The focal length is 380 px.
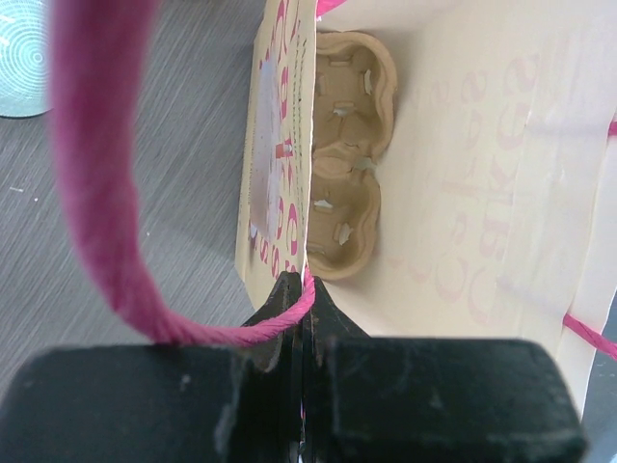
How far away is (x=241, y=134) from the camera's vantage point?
360 mm

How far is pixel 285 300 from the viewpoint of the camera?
112 mm

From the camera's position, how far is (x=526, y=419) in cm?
3.0

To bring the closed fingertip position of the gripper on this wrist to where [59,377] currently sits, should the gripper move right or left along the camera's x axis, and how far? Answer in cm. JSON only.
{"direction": "left", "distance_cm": 1.8}

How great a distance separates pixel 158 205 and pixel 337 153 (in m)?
0.18

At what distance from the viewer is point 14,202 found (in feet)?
1.12

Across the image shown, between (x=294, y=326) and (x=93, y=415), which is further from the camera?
(x=294, y=326)

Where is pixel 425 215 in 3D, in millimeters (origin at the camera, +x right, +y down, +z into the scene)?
(92, -14, 298)

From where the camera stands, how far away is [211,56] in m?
0.34

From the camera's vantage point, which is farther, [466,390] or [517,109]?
[517,109]

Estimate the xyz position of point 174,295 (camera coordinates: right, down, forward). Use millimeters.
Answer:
(-137, 63, 385)

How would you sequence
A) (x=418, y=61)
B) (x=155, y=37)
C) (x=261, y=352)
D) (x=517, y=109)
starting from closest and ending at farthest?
(x=261, y=352) → (x=517, y=109) → (x=418, y=61) → (x=155, y=37)

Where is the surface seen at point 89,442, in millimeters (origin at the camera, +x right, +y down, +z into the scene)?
(-17, 16, 29)

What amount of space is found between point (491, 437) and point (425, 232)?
27.7cm

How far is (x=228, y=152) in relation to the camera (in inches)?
14.25

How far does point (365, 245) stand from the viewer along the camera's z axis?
1.142 feet

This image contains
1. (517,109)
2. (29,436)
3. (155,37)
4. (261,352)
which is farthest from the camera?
(155,37)

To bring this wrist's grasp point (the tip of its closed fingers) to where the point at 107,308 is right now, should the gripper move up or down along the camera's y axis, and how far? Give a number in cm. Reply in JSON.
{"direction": "down", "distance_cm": 5.7}

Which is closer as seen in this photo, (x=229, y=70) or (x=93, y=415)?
(x=93, y=415)

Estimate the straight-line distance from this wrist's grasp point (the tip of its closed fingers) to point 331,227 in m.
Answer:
0.22

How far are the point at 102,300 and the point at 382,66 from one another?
1.125ft

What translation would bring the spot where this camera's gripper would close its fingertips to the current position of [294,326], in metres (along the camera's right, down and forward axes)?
(0.000, 0.004, -0.058)

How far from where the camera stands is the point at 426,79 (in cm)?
29.8

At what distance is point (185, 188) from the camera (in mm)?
363

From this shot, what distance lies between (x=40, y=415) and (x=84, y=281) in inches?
15.46

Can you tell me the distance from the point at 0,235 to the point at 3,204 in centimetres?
3.0

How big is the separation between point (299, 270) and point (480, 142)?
0.588ft
